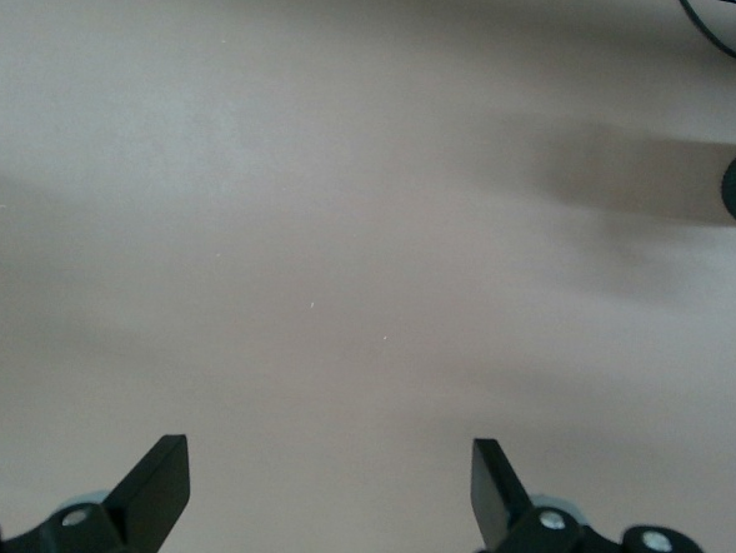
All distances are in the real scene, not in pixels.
**Question:** Please give distance of the point at 346,393 from the point at 691,4.
**Answer:** 61.4 cm or so.

**Question:** Measure the point at 126,268 to the point at 213,502, straight line.
**Answer:** That's roughly 32.1 cm.

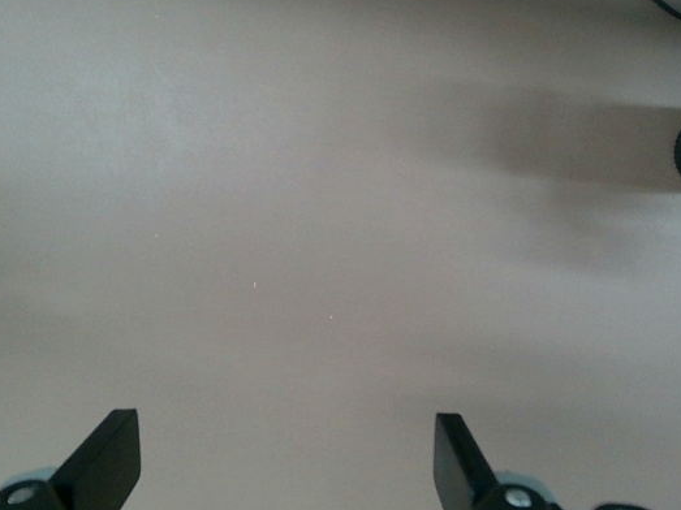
**Question:** Please give distance of the point at 172,186 from the point at 429,394.
**Answer:** 39.5 cm or so.

**Question:** Measure the point at 593,500 to the point at 374,272, straight line.
**Answer:** That's roughly 38.8 cm.

